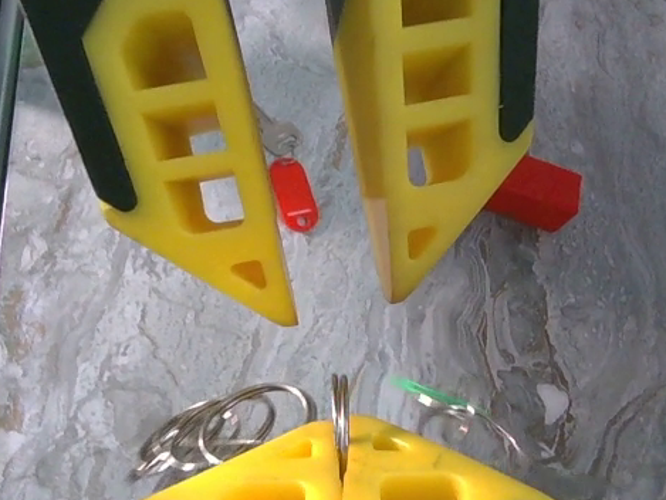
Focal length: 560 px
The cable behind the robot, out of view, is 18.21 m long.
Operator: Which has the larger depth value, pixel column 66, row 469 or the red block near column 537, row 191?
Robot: The red block near column 537, row 191
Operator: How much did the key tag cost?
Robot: Can't tell from the photo.
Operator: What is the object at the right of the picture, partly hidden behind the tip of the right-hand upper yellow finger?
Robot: It is a red block.
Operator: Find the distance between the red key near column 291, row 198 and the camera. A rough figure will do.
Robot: Around 13in
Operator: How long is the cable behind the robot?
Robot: 18.21 m
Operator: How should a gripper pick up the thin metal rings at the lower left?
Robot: Gently pinch the raised wire edges.
